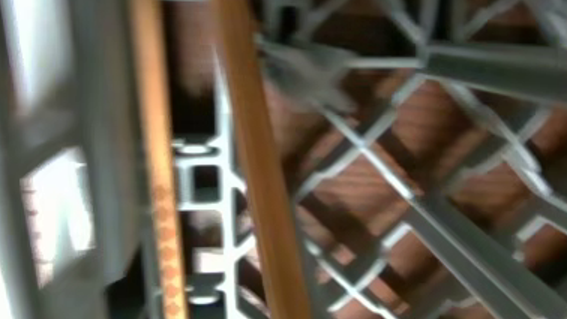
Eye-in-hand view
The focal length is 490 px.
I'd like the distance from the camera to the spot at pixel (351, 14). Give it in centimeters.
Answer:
16.1
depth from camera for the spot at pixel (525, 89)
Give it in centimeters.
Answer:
10.8
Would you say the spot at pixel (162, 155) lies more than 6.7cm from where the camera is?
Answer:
yes
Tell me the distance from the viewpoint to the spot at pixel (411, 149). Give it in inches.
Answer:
7.1
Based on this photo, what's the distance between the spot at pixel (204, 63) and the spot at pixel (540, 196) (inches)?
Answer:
5.2
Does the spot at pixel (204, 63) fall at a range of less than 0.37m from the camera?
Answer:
yes
